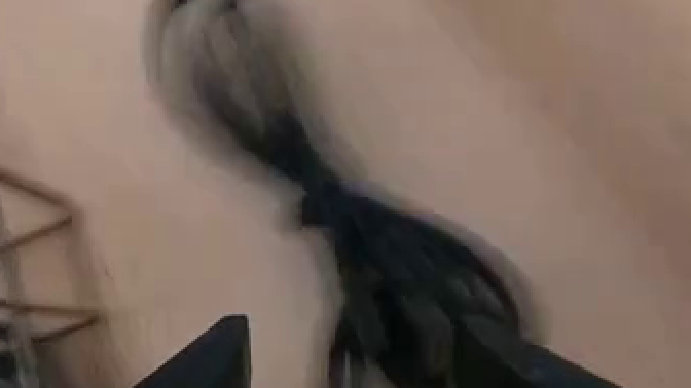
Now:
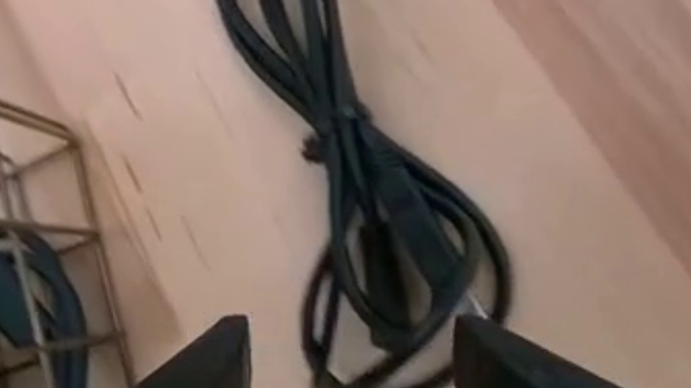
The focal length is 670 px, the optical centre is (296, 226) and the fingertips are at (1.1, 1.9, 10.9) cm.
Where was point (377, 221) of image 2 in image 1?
[387, 279]
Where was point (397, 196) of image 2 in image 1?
[403, 251]
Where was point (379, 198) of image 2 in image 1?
[386, 254]
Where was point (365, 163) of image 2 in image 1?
[369, 224]
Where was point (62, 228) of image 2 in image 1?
[57, 310]
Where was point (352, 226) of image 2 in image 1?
[364, 285]
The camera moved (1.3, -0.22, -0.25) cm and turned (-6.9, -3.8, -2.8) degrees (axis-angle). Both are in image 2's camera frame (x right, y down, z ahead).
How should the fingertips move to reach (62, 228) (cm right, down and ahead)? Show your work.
In image 1: (57, 310)
Lens distortion: small
Corrected for the turn = (57, 310) rotated by (6.9, 3.8, 2.8) degrees = (106, 218)
Disparity in x = 106 − 62 = 44 px
Pixels from centre = 106 − 296 = -190 px
Depth = (focal length × move right − pixels from centre × move ahead) ÷ disparity = (670 × 1.3 − (-190) × (-0.25)) ÷ 44 = (871 − 47.5) ÷ 44 = 823.5 ÷ 44 = 18.7 cm
Right of the camera = (x − centre x) × depth ÷ focal length = (62 − 296) × 18.7 ÷ 670 = -6.5 cm
Down from the camera = (y − centre y) × depth ÷ focal length = (228 − 226) × 18.7 ÷ 670 = 0.1 cm
Offset = (right, down, depth) − fingertips = (-6.5, 0.1, 18.7) − (1.1, 1.9, 10.9) = (-7.6, -1.8, 7.8) cm
If I closed now, would that point be between the fingertips? no
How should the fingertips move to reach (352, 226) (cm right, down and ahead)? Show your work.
In image 1: (364, 285)
Lens distortion: small
Corrected for the turn = (364, 285) rotated by (6.9, 3.8, 2.8) degrees = (408, 209)
Disparity in x = 408 − 352 = 56 px
Pixels from centre = 408 − 296 = 112 px
Depth = (focal length × move right − pixels from centre × move ahead) ÷ disparity = (670 × 1.3 − 112 × (-0.25)) ÷ 56 = (871 − (-28)) ÷ 56 = 899 ÷ 56 = 16.1 cm
Right of the camera = (x − centre x) × depth ÷ focal length = (352 − 296) × 16.1 ÷ 670 = 1.3 cm
Down from the camera = (y − centre y) × depth ÷ focal length = (226 − 226) × 16.1 ÷ 670 = 0.0 cm
Offset = (right, down, depth) − fingertips = (1.3, 0.0, 16.1) − (1.1, 1.9, 10.9) = (0.2, -1.9, 5.2) cm
If I closed now, would that point be between the fingertips? no
